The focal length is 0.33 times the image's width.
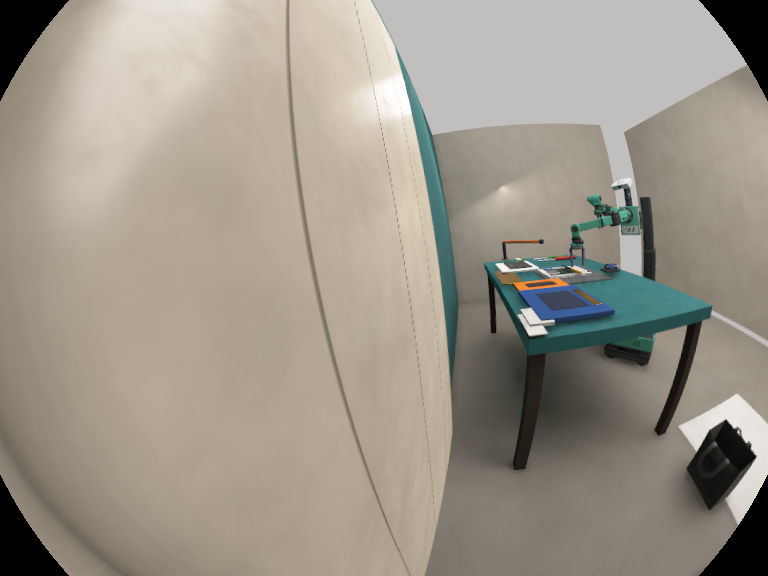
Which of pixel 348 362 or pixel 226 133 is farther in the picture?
pixel 348 362

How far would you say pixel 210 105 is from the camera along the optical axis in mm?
70

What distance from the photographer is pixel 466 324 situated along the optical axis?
294.8 cm

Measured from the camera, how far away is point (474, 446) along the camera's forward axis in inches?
45.56

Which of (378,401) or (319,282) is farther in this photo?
(378,401)

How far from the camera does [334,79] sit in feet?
0.59

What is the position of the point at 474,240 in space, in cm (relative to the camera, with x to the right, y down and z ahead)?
(130.3, -68.4, 350.7)

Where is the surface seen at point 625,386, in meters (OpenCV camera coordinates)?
(1.660, 0.677, 1.116)

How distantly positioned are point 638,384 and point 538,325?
1.36 meters

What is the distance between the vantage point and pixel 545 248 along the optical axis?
3.21 m

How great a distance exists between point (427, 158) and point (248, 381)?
2.06 metres

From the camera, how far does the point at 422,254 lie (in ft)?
1.66

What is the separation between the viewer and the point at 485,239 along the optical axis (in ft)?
11.34

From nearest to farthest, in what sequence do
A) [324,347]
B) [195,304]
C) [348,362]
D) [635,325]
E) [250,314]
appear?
1. [195,304]
2. [250,314]
3. [324,347]
4. [348,362]
5. [635,325]

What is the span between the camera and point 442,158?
3355 millimetres

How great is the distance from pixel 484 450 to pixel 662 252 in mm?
4124

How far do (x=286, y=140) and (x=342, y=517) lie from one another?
0.24 metres

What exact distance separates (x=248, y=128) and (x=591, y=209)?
14.157 ft

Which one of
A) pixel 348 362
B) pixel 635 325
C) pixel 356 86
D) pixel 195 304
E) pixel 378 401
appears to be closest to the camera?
pixel 195 304

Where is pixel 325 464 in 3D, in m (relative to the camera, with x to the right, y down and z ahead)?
(-0.035, 0.105, 0.125)

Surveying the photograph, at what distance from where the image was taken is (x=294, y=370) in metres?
0.12

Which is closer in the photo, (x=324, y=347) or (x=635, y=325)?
(x=324, y=347)

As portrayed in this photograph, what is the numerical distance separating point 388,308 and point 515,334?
256.4cm
